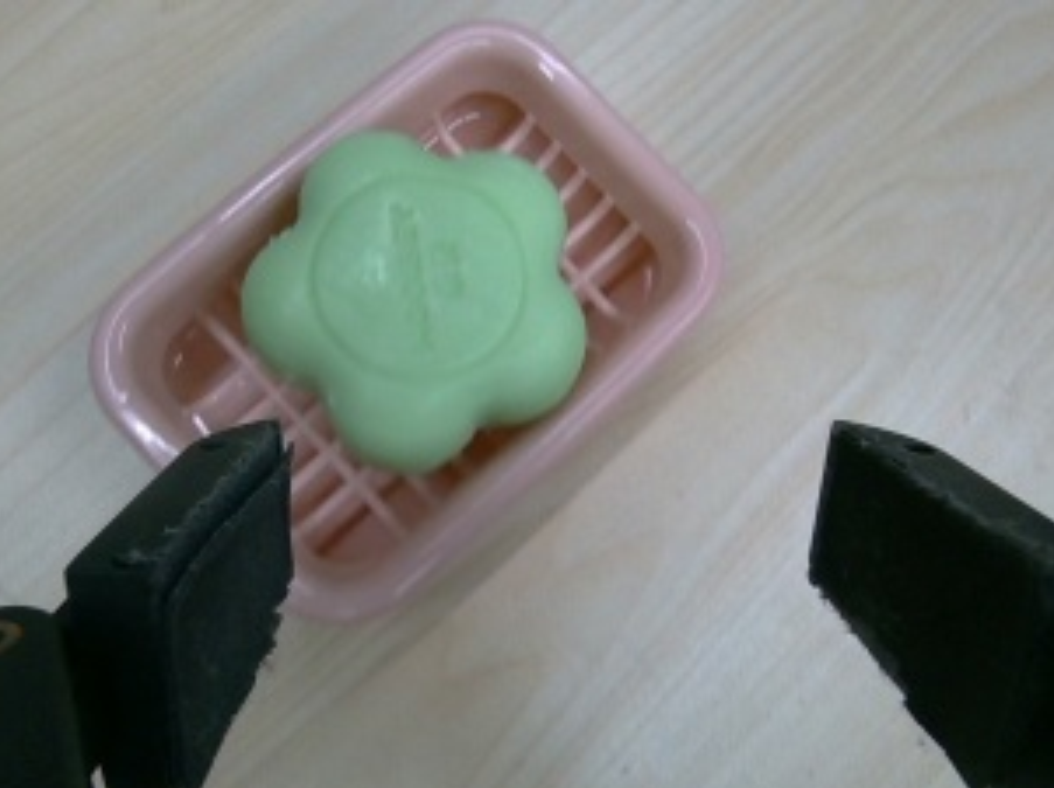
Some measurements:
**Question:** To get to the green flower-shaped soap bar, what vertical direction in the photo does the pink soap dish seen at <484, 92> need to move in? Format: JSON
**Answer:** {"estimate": "down"}

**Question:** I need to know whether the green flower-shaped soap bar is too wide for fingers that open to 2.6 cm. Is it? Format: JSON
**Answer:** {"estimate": true}

